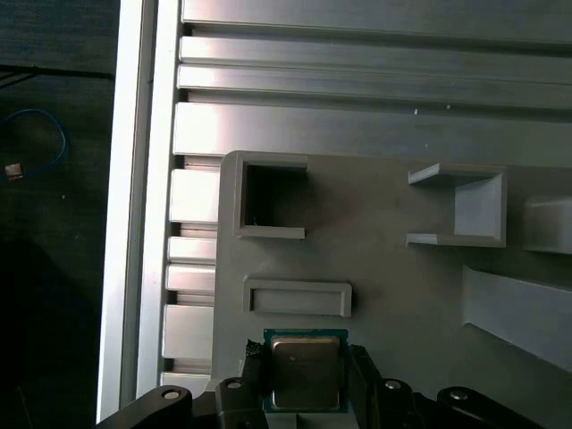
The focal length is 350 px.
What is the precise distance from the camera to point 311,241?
20.1 cm

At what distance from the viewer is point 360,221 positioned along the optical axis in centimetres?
20.1

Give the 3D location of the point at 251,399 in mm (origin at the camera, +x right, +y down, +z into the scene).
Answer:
(-10, 53, 103)

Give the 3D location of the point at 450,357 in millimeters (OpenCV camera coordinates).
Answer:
(94, 79, 201)

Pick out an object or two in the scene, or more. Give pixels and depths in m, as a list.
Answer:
- shallow rectangular pocket (297, 298): 0.191 m
- cpu (305, 369): 0.147 m
- grey tray (393, 295): 0.201 m

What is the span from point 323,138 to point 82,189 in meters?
1.080

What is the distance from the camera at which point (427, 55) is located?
0.692ft

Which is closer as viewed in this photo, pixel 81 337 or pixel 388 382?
pixel 388 382

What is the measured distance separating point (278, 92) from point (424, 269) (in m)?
0.134

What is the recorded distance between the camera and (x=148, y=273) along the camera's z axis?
0.207 m

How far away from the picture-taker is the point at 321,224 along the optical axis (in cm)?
20.1

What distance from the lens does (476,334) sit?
0.659 feet

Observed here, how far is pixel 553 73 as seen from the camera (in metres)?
0.211

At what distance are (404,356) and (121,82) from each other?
9.05 inches

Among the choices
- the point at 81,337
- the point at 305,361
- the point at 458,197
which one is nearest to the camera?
the point at 305,361

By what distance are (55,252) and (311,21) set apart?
1.136 meters

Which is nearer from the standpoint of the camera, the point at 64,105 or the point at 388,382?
the point at 388,382

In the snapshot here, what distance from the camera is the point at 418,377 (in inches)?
7.89
